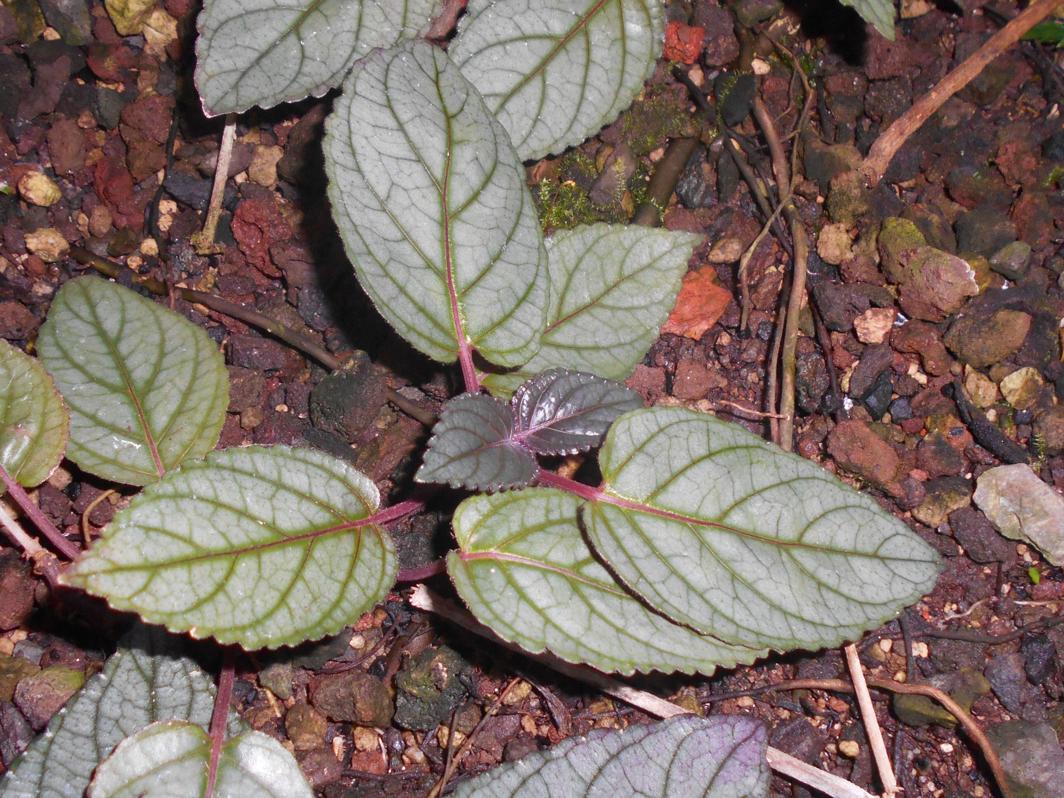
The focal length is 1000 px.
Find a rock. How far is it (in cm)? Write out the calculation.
Location: (349, 398)
Edge pixels: (323, 429), (376, 366)
Apparent span = √((376 − 323)² + (429 − 366)²) = 82 px
True span ≈ 2.2 cm
Depth = focal length × true span / apparent span = 1000 × 2.2 / 82 = 26.8 cm
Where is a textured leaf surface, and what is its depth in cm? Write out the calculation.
Location: (747, 535)
Edge pixels: (603, 478), (916, 599)
Apparent span = √((916 − 603)² + (599 − 478)²) = 336 px
True span ≈ 7.1 cm
Depth = focal length × true span / apparent span = 1000 × 7.1 / 336 = 21.1 cm
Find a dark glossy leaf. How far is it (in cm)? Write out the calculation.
Location: (568, 410)
Edge pixels: (515, 420), (642, 397)
Apparent span = √((642 − 515)² + (420 − 397)²) = 129 px
True span ≈ 2.9 cm
Depth = focal length × true span / apparent span = 1000 × 2.9 / 129 = 22.5 cm
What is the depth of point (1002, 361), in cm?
28.2
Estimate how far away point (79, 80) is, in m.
0.286
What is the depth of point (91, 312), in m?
0.241
